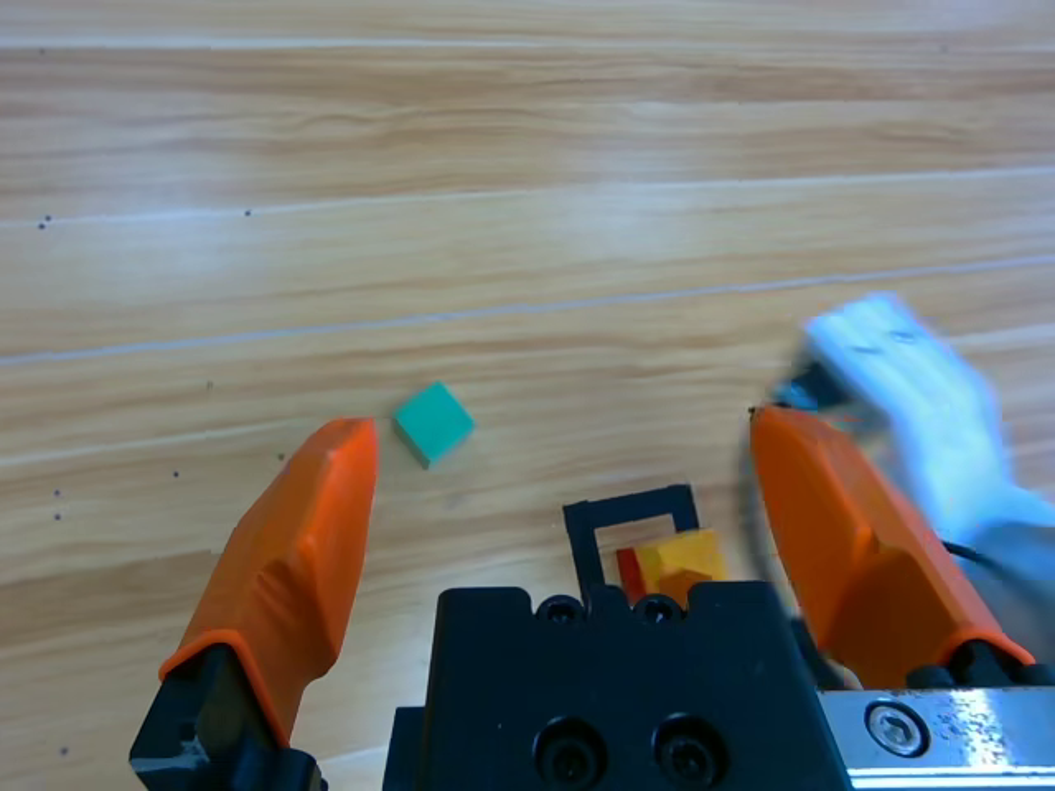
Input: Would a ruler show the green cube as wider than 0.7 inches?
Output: yes
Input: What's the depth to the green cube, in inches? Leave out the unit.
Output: 16.9
